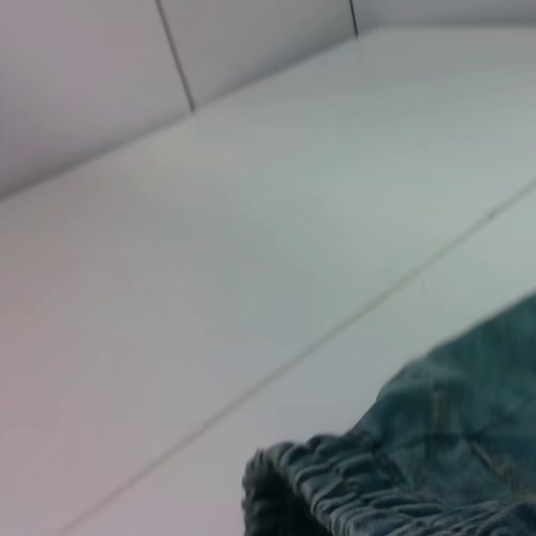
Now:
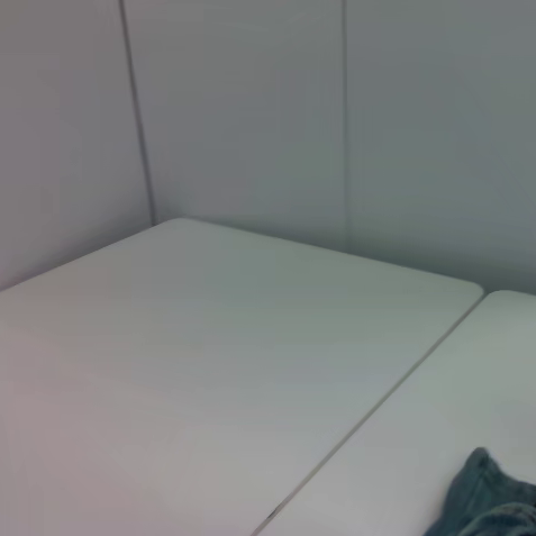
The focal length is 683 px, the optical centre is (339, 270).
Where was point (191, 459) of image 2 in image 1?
[404, 193]
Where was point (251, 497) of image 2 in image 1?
[465, 213]
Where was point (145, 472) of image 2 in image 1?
[361, 203]
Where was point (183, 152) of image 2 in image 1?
out of view
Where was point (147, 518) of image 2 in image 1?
[365, 232]
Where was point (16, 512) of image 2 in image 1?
[248, 234]
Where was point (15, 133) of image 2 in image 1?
out of view
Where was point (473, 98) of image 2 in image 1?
out of view
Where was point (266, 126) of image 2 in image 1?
out of view
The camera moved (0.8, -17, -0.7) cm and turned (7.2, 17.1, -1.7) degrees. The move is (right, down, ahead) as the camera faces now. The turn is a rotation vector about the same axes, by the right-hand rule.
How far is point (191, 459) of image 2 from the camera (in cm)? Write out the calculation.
In image 1: (404, 193)
Lens distortion: small
Without the rotation = (404, 193) rotated by (-7.2, -17.1, 1.7) degrees = (199, 278)
Parallax in y = 278 - 459 = -181 px
Pixels from centre = 278 - 270 = 8 px
Depth = (focal length * move down - pixels from centre * move ahead) / parallax = (683 * (-17) - 8 * (-0.7)) / (-181) = (-11611 - (-5.6)) / (-181) = -11605.4 / (-181) = 64.1 cm
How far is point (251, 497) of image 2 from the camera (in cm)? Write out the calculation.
In image 1: (465, 213)
Lens distortion: small
Without the rotation = (465, 213) rotated by (-7.2, -17.1, 1.7) degrees = (259, 300)
Parallax in y = 300 - 497 = -197 px
Pixels from centre = 300 - 270 = 30 px
Depth = (focal length * move down - pixels from centre * move ahead) / parallax = (683 * (-17) - 30 * (-0.7)) / (-197) = (-11611 - (-21)) / (-197) = -11590 / (-197) = 58.8 cm
